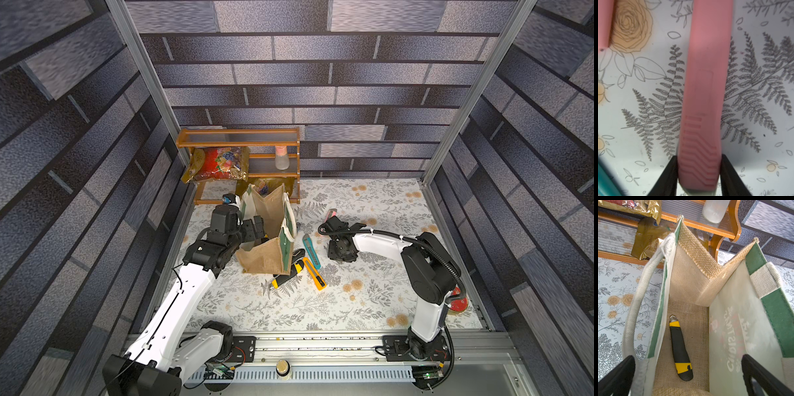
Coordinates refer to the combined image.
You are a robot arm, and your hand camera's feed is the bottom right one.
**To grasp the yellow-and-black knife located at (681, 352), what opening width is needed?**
Around 3.4 centimeters

